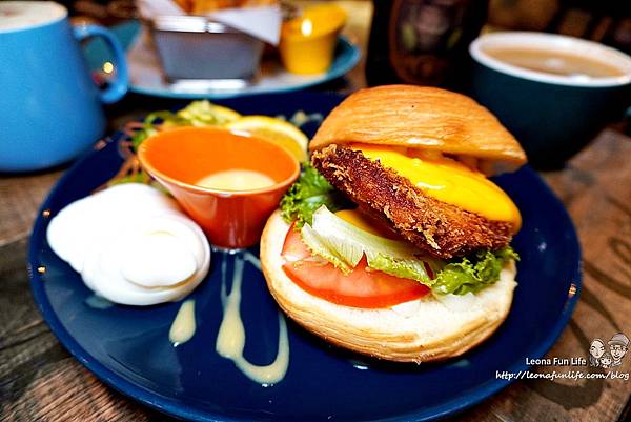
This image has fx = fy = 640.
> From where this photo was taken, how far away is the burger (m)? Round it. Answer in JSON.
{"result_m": 0.27}
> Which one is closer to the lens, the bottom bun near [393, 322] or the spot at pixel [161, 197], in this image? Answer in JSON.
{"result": "bottom bun near [393, 322]"}
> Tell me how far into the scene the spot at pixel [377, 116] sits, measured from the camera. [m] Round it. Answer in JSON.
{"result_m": 0.29}
